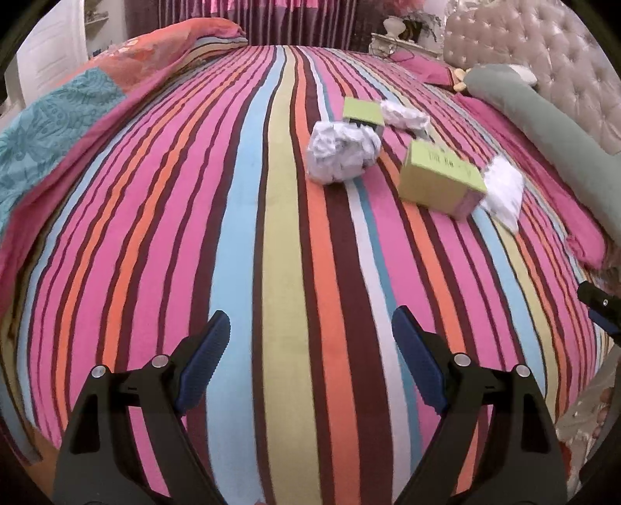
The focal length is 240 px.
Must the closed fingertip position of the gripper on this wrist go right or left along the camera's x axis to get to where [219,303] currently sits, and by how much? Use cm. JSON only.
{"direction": "left", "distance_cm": 6.5}

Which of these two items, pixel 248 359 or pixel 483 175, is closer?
pixel 248 359

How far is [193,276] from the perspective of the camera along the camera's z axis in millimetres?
171

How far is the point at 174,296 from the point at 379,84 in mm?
683

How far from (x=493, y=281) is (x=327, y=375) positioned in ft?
0.624

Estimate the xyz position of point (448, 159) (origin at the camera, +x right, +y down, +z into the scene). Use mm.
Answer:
(149, -100, 212)

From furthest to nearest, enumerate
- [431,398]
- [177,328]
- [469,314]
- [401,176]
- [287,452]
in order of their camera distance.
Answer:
[401,176]
[469,314]
[177,328]
[287,452]
[431,398]

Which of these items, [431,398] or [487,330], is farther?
[487,330]

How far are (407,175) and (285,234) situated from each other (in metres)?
0.132

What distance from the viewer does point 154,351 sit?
0.442ft

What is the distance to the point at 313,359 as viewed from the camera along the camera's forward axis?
0.477ft

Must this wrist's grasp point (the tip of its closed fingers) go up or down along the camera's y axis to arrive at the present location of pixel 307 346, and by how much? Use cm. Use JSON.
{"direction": "down", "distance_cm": 2.7}

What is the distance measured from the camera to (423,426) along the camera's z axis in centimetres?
12.0

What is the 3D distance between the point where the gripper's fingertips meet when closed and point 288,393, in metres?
0.055

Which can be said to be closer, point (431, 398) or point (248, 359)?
point (431, 398)

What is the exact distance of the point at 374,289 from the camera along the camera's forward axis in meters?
0.178

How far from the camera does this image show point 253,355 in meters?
0.143

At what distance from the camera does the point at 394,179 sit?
0.845 ft

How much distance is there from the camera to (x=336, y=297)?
0.172 metres

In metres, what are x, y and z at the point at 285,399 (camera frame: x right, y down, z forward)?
(-0.016, 0.092, 0.129)

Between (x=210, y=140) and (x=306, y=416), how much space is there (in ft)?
1.069

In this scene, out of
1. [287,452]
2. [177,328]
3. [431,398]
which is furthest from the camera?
[177,328]

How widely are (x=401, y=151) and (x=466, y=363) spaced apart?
304 millimetres

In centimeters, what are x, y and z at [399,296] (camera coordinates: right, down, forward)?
(7.0, 3.4, 17.6)

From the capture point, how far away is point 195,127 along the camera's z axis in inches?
11.81

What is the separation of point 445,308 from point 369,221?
104mm

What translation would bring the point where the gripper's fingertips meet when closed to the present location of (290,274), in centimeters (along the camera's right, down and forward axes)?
(-1.5, -1.9, 4.9)
